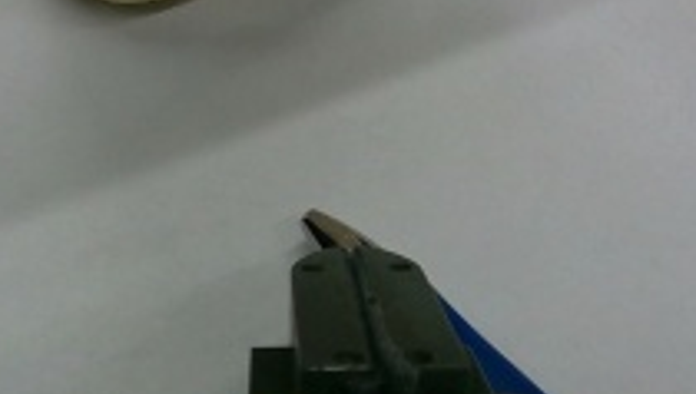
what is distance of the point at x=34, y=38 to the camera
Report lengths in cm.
I'd estimate 14.3 centimetres.

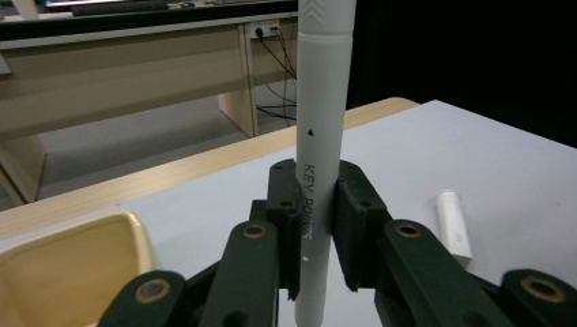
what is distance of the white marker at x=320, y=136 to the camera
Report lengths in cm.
I'd estimate 8.3 centimetres.

